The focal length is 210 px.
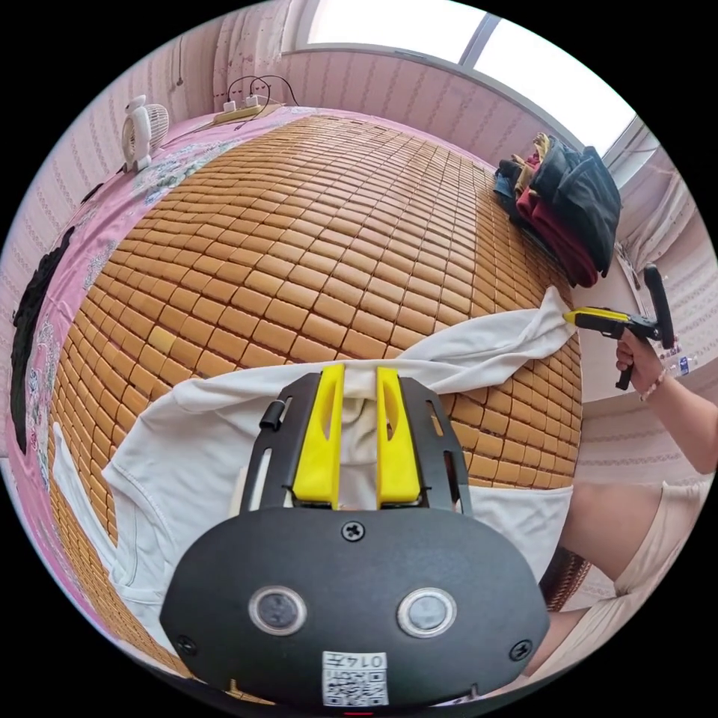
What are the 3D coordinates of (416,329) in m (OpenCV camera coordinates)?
(0.063, -0.043, 0.242)

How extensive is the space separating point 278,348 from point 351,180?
35.9 cm

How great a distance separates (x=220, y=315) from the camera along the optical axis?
0.677 feet

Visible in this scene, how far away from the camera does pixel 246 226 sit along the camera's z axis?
246mm

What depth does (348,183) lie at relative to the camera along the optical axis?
310 millimetres

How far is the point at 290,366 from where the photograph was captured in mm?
192

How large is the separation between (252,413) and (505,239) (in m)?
0.57

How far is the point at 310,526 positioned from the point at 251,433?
161 mm

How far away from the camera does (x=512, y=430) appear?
0.774 feet

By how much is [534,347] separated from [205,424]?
17.60 inches

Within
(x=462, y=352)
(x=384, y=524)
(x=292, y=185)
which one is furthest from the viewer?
(x=292, y=185)

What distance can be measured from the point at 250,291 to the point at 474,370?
0.28m

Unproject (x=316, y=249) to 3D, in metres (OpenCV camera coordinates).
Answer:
(-0.061, -0.154, 0.253)

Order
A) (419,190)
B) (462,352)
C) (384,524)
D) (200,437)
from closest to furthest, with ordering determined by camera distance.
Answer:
(384,524) → (200,437) → (462,352) → (419,190)

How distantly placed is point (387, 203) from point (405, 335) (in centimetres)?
26.3

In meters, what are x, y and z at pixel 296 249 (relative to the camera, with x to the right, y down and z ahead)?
(-0.087, -0.153, 0.247)

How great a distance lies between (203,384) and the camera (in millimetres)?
170

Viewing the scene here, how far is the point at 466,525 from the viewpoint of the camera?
0.04 metres

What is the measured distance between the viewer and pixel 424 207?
0.33 metres

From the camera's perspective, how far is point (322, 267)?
245mm

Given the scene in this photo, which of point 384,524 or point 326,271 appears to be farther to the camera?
point 326,271

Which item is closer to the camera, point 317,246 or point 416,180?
point 317,246

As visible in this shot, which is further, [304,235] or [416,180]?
[416,180]
